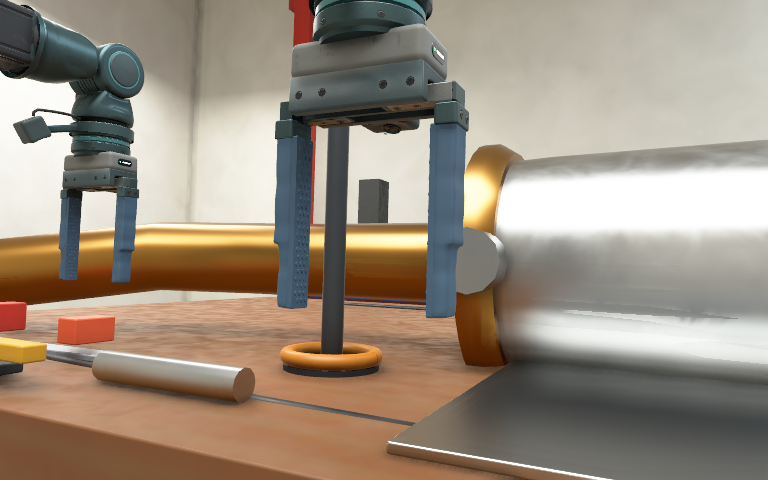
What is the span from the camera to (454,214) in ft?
0.92

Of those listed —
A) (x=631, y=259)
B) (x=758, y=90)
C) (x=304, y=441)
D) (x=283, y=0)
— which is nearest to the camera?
(x=304, y=441)

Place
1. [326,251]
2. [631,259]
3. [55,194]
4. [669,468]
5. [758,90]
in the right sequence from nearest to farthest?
[669,468], [631,259], [326,251], [758,90], [55,194]

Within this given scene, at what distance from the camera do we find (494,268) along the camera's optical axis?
0.57 m

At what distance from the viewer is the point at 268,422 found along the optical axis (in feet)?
1.28

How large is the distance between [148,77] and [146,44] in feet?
0.74

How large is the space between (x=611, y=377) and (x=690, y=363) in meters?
0.08

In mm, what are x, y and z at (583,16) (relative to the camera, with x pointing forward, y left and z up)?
(3090, -1105, 1237)

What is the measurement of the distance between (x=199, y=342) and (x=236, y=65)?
3.74 m

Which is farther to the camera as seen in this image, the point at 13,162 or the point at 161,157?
the point at 161,157

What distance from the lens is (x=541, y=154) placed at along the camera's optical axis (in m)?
3.15

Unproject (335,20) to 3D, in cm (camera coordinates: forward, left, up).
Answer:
(28.8, 2.5, 11.3)

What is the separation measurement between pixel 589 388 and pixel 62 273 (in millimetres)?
603

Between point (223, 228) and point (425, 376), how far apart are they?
0.43 meters

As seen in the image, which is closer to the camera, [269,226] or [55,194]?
[269,226]

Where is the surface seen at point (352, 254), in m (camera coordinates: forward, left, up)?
(0.770, 0.043, -0.020)

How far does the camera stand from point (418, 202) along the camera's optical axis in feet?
11.31

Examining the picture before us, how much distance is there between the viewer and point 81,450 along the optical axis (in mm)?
368

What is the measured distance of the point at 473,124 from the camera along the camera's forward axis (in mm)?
3325

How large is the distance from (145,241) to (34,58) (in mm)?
341

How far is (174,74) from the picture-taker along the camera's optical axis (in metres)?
4.11

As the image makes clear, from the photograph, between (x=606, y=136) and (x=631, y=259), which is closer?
(x=631, y=259)

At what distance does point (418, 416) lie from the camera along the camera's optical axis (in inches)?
16.41
